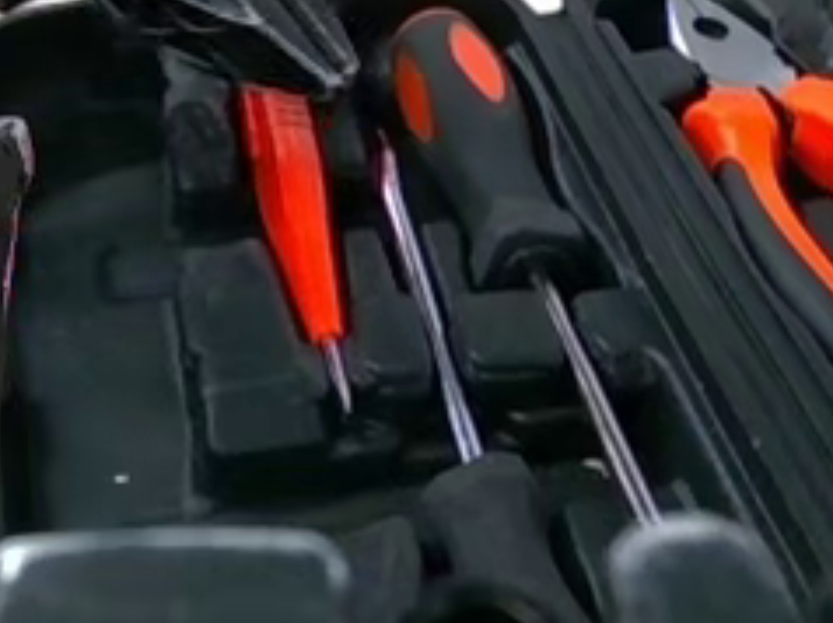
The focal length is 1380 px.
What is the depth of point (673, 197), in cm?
27.2
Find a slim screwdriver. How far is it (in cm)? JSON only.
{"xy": [463, 113], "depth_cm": 29.1}
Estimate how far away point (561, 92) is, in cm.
29.9
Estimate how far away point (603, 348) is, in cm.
24.6
